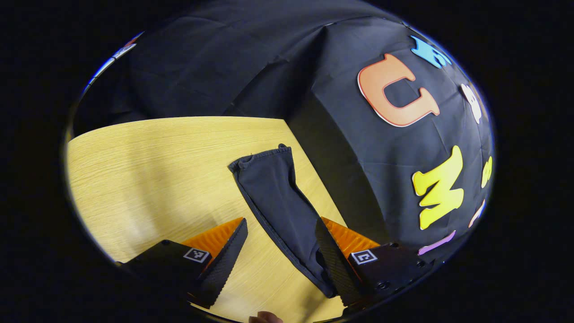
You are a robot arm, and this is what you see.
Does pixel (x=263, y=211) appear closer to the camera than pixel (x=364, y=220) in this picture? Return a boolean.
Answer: true
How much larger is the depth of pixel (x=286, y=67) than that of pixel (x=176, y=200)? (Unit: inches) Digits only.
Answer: 12.1
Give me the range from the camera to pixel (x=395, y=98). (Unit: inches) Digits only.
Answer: 12.7
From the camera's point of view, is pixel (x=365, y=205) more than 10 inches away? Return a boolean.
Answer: true
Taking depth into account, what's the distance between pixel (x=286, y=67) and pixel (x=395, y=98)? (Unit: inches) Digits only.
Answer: 17.1
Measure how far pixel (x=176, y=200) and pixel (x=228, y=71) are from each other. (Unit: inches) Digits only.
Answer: 21.6
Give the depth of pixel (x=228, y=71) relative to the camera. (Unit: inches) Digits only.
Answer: 16.4
